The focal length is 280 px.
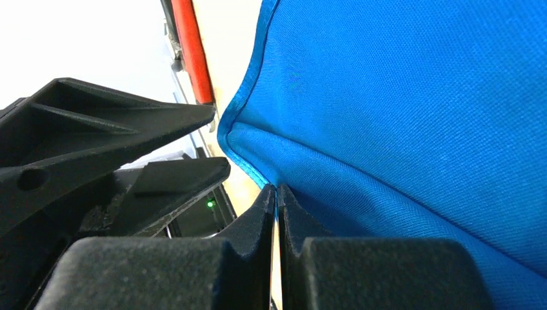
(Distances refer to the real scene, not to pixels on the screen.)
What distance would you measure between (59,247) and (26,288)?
23 mm

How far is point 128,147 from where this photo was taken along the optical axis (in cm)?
12.2

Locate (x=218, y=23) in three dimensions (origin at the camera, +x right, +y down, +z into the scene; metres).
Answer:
(-0.042, -0.096, 0.197)

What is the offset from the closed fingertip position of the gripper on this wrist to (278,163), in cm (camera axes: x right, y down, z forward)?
(0.1, -1.3, 0.2)

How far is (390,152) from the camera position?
90 millimetres

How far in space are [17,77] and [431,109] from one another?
1.878ft

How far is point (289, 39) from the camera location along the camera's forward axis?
11.7cm

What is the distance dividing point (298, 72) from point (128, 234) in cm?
11.7

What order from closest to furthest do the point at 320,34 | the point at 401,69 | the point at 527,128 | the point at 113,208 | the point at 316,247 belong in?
the point at 316,247 → the point at 527,128 → the point at 401,69 → the point at 320,34 → the point at 113,208

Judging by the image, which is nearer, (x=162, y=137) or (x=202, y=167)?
(x=162, y=137)

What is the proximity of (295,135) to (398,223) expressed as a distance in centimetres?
6.6

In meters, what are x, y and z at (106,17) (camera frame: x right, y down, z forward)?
(-0.256, -0.210, 0.411)

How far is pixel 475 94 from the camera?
0.062m

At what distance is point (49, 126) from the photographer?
0.427 feet

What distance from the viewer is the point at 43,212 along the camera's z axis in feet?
0.428

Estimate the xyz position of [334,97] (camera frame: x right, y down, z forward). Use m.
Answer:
(0.021, -0.023, 0.104)

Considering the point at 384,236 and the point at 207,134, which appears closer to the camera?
the point at 384,236

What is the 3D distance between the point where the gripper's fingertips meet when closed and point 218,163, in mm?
46

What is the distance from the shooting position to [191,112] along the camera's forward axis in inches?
5.60

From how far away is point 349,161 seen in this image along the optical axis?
0.109m

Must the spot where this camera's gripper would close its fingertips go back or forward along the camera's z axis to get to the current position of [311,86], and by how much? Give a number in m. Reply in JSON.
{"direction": "back", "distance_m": 0.035}

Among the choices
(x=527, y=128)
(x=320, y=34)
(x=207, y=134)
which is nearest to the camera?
(x=527, y=128)

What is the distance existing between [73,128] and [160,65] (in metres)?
0.434

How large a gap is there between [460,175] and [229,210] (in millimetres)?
336

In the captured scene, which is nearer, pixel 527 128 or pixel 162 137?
pixel 527 128

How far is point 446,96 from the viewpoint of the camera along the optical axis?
0.068m

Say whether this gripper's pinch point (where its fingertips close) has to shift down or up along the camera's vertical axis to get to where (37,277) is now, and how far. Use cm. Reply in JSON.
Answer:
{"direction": "down", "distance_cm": 4.0}
